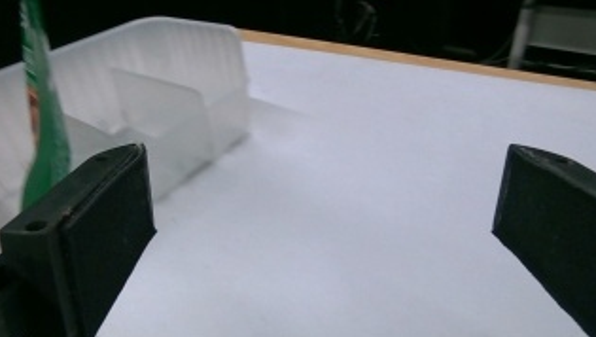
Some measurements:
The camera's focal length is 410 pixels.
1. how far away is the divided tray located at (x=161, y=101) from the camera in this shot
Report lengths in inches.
about 13.7 in
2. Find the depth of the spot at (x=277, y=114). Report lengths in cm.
about 40.3 cm
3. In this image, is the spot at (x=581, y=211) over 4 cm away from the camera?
yes
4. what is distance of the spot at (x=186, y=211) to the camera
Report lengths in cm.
about 30.0 cm
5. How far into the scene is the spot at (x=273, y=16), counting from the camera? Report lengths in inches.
about 59.7 in
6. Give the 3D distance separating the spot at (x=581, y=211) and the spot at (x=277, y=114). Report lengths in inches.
about 13.4 in
